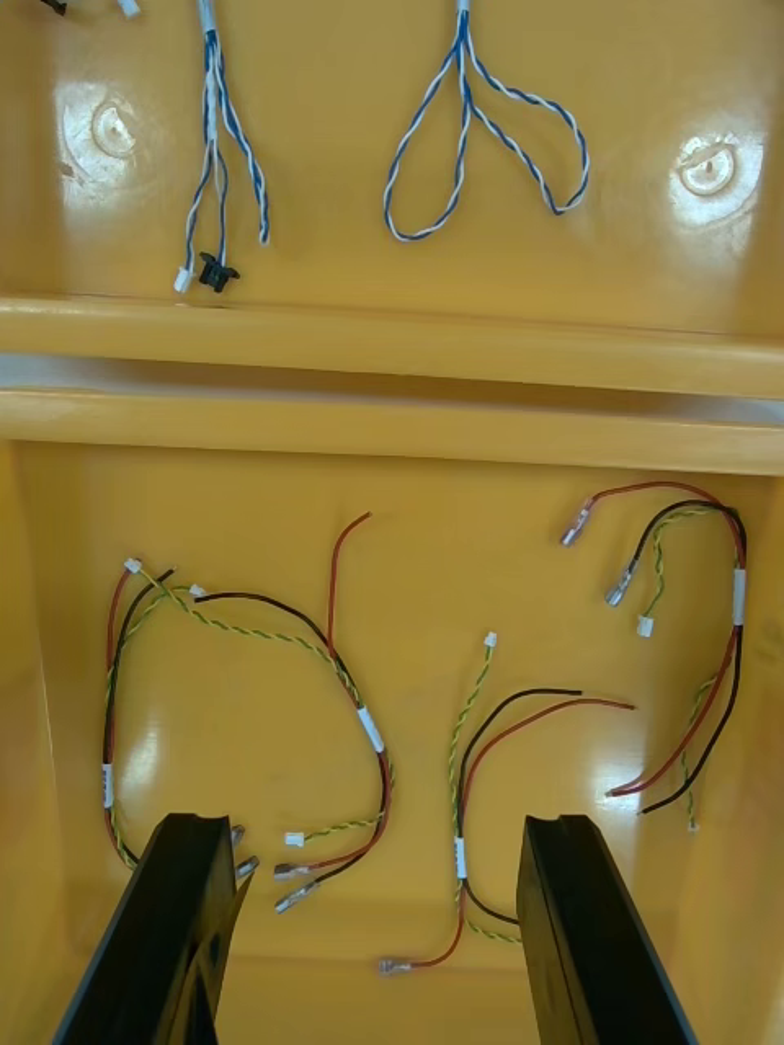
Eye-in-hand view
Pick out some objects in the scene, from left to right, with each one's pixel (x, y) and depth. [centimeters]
blue white twisted cable: [216, 98], 21.6 cm
blue white twisted cable: [463, 48], 21.3 cm

